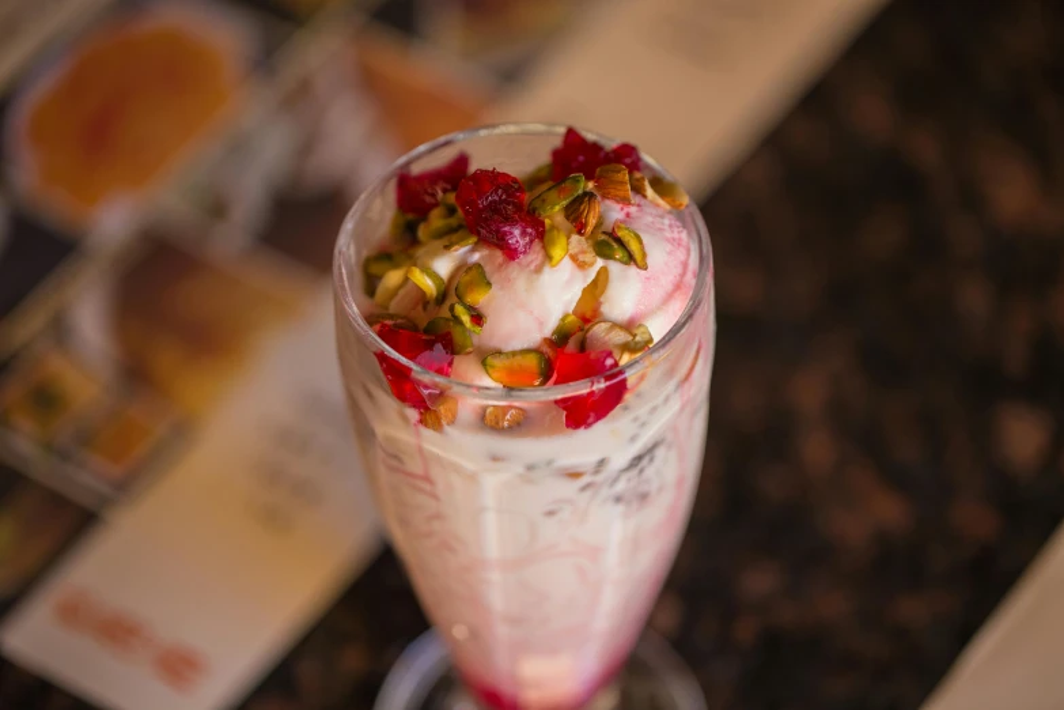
narrower than 17cm, the dessert in glass at (530,401)? -> Yes.
Give your best guess for how wide the glass rim at (496,389) is. I need it in cm. -> 7.7cm.
The dried rose petal garnish at (499,212), length end to end, in cm? -> 2.0cm.
